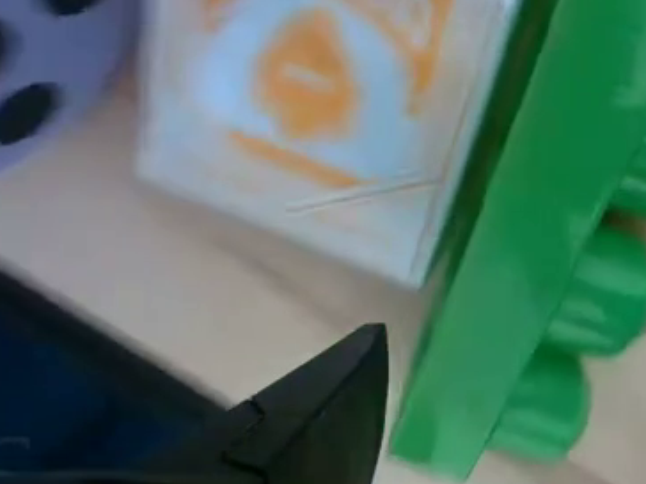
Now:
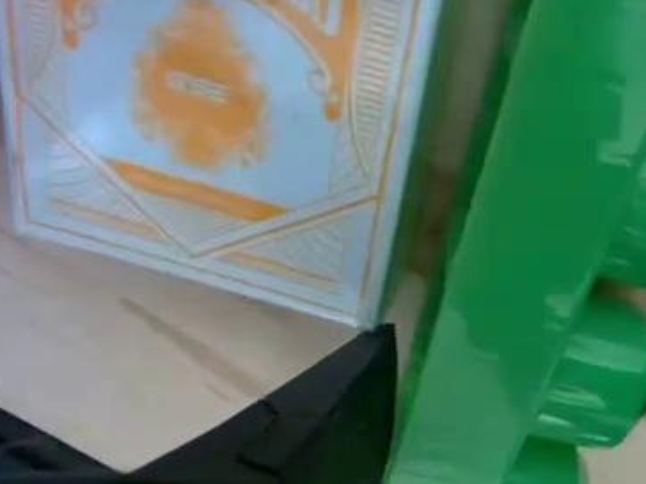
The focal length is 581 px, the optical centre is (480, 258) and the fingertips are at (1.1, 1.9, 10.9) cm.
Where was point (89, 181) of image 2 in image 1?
[210, 145]
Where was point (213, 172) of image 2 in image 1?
[310, 147]
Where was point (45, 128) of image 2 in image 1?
[180, 98]
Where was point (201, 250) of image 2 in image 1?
[294, 208]
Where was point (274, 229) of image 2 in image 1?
[353, 197]
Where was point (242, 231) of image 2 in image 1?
[328, 196]
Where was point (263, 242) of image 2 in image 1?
[343, 206]
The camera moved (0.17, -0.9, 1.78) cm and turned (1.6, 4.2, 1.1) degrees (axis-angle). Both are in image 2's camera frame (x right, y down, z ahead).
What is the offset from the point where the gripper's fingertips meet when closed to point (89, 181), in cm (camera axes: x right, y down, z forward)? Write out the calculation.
Same point in image 1: (210, 145)
Lens distortion: small
With the camera's turn undone = (210, 145) rotated by (-1.6, -4.2, -1.1) degrees = (156, 164)
Parallax in x = 156 − 89 = 67 px
Pixels from centre = 156 − 480 = -324 px
Depth = (focal length × move right − pixels from centre × move ahead) / parallax = (581 × 0.17 − (-324) × 1.78) / 67 = (98.77 − (-576.72)) / 67 = 675.49 / 67 = 10.1 cm
Right of the camera = (x − centre x) × depth / focal length = (89 − 480) × 10.1 / 581 = -6.8 cm
Down from the camera = (y − centre y) × depth / focal length = (181 − 258) × 10.1 / 581 = -1.3 cm
From the fingertips = (right, down, depth) − fingertips = (-6.8, -1.3, 10.1) − (1.1, 1.9, 10.9) = (-7.9, -3.2, -0.8) cm
Would closing now pinch that exact spot? no
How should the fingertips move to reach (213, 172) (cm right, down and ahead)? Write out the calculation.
Same point in image 1: (310, 147)
Lens distortion: small
With the camera's turn undone = (310, 147) rotated by (-1.6, -4.2, -1.1) degrees = (262, 165)
Parallax in x = 262 − 213 = 49 px
Pixels from centre = 262 − 480 = -218 px
Depth = (focal length × move right − pixels from centre × move ahead) / parallax = (581 × 0.17 − (-218) × 1.78) / 49 = (98.77 − (-388.04)) / 49 = 486.81 / 49 = 9.9 cm
Right of the camera = (x − centre x) × depth / focal length = (213 − 480) × 9.9 / 581 = -4.5 cm
Down from the camera = (y − centre y) × depth / focal length = (172 − 258) × 9.9 / 581 = -1.5 cm
From the fingertips = (right, down, depth) − fingertips = (-4.5, -1.5, 9.9) − (1.1, 1.9, 10.9) = (-5.6, -3.4, -1.0) cm
Would closing now pinch that exact spot? no
